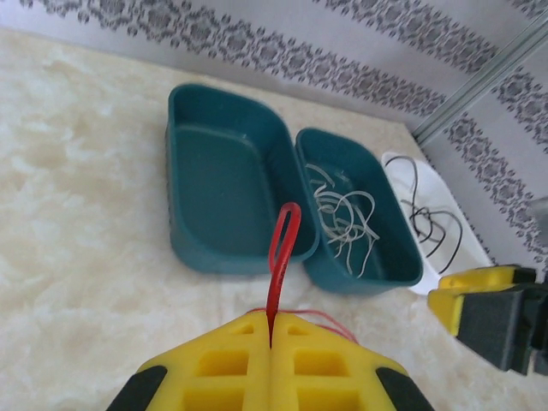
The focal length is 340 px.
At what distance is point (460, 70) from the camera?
2.417ft

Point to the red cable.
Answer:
(284, 239)

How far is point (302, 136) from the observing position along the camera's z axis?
48.5cm

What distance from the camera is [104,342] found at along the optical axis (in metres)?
0.28

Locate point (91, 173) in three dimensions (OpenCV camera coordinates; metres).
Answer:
(-0.190, -0.037, 0.359)

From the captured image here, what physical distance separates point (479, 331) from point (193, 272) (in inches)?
10.16

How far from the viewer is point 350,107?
732mm

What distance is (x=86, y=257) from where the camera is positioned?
0.31m

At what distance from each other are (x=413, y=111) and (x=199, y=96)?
590 mm

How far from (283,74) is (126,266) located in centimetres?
44.1

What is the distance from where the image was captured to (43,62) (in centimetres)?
41.0

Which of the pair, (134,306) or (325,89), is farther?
(325,89)

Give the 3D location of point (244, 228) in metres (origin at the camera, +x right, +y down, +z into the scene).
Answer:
(-0.029, 0.024, 0.414)

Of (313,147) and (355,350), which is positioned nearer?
(355,350)

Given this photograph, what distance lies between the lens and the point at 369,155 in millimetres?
538

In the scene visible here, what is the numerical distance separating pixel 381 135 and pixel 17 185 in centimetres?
66.8

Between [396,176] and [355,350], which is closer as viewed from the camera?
[355,350]

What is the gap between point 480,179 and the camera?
774mm
